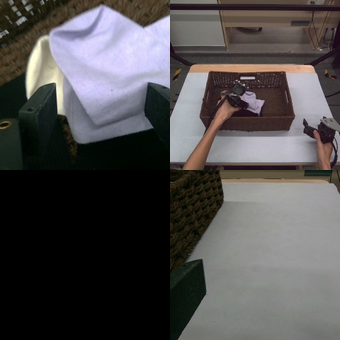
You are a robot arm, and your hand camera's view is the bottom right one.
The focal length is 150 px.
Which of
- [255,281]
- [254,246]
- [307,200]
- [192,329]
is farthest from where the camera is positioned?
[307,200]

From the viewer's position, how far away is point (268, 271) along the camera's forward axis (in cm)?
19.8

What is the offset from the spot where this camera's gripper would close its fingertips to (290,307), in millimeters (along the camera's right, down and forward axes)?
(22, 48, 47)

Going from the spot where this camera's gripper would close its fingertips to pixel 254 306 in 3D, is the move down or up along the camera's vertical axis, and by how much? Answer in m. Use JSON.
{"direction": "down", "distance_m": 0.048}

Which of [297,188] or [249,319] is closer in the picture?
[249,319]

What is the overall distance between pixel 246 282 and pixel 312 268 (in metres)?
0.088

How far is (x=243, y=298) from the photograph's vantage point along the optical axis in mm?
170

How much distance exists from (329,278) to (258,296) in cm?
8.9

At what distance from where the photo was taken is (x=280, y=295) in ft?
0.559

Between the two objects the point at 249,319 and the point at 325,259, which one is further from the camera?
the point at 325,259

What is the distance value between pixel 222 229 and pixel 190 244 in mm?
70

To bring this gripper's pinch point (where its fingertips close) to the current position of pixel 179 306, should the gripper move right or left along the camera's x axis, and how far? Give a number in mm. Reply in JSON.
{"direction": "left", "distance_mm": 46}

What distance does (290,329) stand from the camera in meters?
0.142

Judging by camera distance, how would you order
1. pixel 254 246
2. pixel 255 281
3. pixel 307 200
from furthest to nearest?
pixel 307 200
pixel 254 246
pixel 255 281

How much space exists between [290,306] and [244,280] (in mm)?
63

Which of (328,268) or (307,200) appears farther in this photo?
(307,200)

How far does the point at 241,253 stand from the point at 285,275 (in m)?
0.074

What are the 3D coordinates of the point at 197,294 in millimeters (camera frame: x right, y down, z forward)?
(-30, 21, 82)

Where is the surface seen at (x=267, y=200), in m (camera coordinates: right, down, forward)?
(0.030, -0.127, 0.360)

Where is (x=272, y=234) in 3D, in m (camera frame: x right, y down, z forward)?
(0.030, -0.035, 0.261)

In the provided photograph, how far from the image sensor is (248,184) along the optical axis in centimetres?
45.4

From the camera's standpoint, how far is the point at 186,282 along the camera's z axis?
71 mm

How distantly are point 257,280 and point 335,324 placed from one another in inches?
3.67

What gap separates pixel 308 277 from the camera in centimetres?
18.8

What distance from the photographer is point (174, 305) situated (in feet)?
0.205

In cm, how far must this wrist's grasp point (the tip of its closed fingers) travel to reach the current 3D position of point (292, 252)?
12.0

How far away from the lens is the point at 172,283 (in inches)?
2.52
